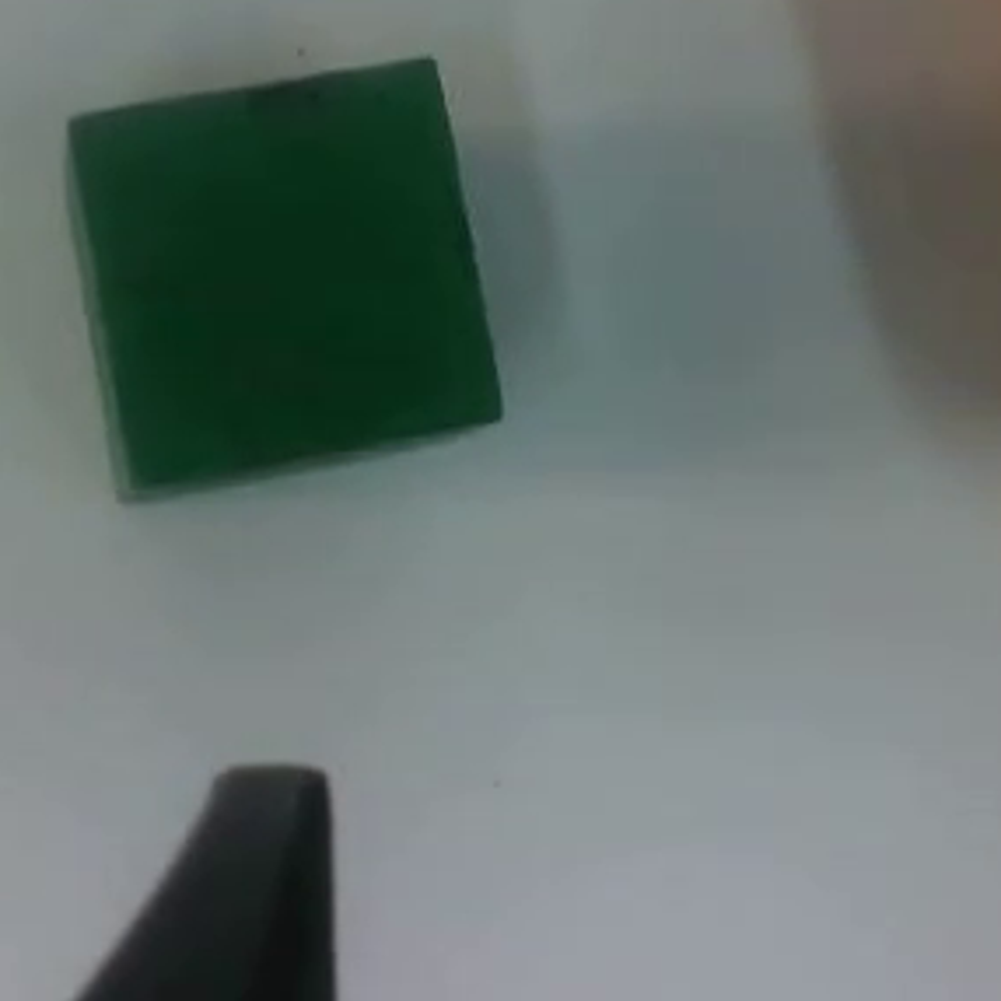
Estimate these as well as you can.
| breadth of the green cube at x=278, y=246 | 2 inches |
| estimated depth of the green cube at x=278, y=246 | 11 inches |
